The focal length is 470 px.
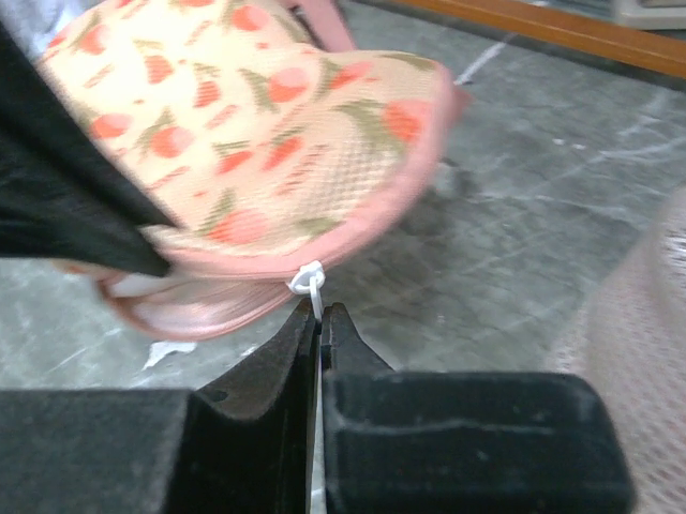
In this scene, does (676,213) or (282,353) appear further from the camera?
(676,213)

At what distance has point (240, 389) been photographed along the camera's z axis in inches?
3.04

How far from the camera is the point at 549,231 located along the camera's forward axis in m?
0.245

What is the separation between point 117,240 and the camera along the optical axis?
0.384 ft

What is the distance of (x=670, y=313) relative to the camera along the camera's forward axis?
0.119 m

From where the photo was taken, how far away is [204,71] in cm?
20.8

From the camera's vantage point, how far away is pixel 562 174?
253mm

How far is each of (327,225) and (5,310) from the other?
0.904 ft

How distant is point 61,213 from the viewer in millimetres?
105

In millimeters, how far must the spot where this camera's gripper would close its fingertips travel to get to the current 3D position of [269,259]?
32

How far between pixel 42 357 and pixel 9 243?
0.643 ft

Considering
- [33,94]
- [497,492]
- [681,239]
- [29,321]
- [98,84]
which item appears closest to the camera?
[497,492]

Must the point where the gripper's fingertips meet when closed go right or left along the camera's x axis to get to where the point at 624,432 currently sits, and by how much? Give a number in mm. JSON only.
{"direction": "right", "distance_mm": 83}

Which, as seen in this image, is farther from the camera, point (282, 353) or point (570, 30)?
point (570, 30)

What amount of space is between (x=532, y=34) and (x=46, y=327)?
1.113 ft

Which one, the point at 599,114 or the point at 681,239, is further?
the point at 599,114

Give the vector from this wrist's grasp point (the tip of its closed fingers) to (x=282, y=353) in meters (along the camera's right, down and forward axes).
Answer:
(-0.006, 0.002, -0.053)

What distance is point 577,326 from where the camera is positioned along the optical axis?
17.8 centimetres

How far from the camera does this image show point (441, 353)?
23.7cm

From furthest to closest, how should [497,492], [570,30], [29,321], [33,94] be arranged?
1. [29,321]
2. [570,30]
3. [33,94]
4. [497,492]

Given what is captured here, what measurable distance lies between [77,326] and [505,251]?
25.6cm

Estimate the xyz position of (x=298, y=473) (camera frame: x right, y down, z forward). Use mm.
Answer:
(-6, 30, 64)

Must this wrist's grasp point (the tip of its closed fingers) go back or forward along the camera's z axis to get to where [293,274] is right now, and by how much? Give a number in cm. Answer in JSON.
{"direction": "back", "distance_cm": 2.4}

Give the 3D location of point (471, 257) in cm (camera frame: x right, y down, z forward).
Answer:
(6.8, 0.0, 24.9)

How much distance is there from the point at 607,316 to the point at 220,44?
193 millimetres

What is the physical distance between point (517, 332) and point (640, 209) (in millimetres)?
92

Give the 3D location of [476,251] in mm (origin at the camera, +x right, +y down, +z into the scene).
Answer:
(71, -3, 249)
